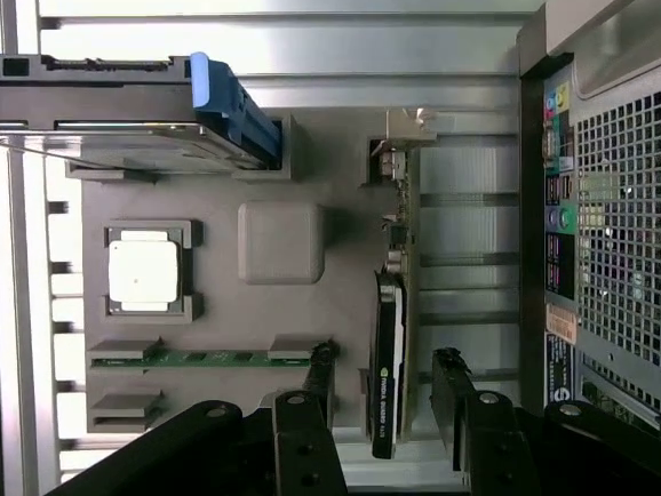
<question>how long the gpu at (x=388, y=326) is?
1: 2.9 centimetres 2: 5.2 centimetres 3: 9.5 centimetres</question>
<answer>3</answer>
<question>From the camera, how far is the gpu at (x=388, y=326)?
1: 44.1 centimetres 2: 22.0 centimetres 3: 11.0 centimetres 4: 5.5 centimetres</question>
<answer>2</answer>
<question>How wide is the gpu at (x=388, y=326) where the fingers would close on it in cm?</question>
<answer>1.7 centimetres.</answer>
